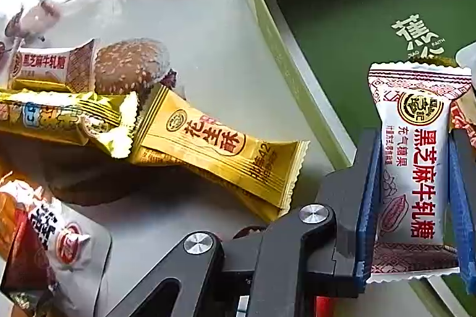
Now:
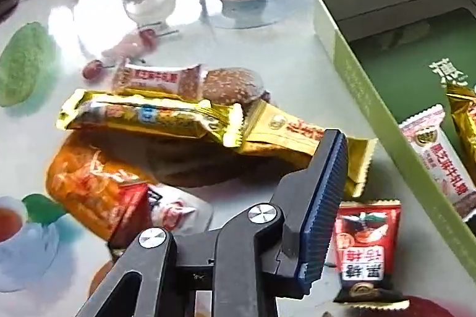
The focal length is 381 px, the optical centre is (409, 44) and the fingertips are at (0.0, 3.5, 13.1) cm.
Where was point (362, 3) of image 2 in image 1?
out of view
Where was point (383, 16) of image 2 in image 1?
out of view
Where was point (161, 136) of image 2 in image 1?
[49, 141]
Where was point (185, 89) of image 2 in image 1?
[75, 75]
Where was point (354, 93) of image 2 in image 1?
[282, 70]
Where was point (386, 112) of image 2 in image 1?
[319, 100]
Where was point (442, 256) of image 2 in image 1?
[399, 300]
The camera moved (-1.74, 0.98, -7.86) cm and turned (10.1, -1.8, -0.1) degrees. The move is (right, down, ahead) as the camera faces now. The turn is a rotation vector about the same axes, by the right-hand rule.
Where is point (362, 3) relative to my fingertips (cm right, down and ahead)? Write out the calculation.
Same point in image 1: out of view, so can't triangulate
Depth by eye ≈ 29.3 cm
Right of the camera = (x - centre x) × depth / focal length = (362 - 409) × 29.3 / 381 = -3.6 cm
Down from the camera = (y - centre y) × depth / focal length = (3 - 44) × 29.3 / 381 = -3.2 cm
Offset = (right, down, depth) - fingertips = (-3.6, -3.2, 29.3) - (0.0, 3.5, 13.1) = (-3.6, -6.7, 16.2) cm
Between the fingers? no
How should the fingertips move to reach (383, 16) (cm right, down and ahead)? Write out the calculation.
Same point in image 1: out of view, so can't triangulate
Depth by eye ≈ 30.5 cm
Right of the camera = (x - centre x) × depth / focal length = (383 - 409) × 30.5 / 381 = -2.1 cm
Down from the camera = (y - centre y) × depth / focal length = (16 - 44) × 30.5 / 381 = -2.2 cm
Offset = (right, down, depth) - fingertips = (-2.1, -2.2, 30.5) - (0.0, 3.5, 13.1) = (-2.1, -5.7, 17.4) cm
Between the fingers? no
